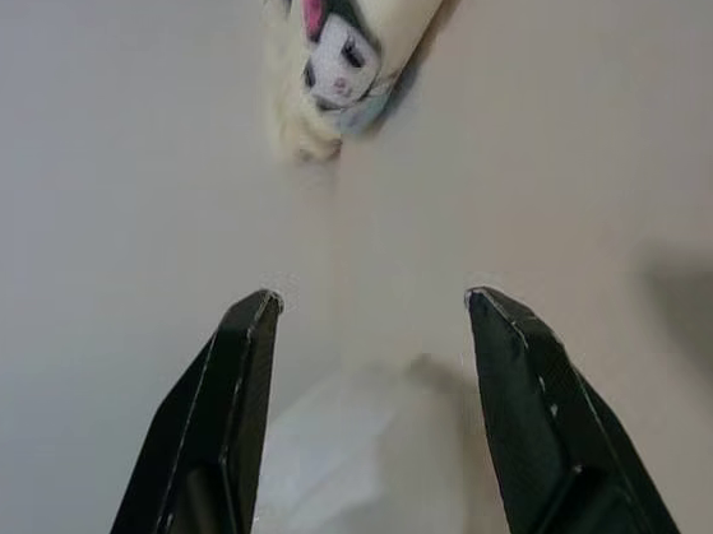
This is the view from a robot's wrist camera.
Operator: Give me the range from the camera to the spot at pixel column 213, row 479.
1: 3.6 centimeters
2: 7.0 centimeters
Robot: 2
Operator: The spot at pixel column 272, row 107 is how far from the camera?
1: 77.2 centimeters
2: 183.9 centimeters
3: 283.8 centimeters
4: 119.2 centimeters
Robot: 1
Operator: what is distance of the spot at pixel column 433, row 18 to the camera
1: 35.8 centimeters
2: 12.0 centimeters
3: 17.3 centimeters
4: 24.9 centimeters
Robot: 1
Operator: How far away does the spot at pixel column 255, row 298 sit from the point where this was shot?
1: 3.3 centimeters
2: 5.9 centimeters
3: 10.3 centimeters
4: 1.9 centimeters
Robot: 3
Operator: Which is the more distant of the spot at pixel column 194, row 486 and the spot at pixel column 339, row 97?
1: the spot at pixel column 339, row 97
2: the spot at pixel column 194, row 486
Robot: 1
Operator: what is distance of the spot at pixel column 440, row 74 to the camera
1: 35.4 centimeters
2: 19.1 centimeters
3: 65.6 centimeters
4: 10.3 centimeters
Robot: 1
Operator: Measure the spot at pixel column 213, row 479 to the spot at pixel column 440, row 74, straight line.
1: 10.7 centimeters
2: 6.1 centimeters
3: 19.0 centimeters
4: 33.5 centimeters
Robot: 4
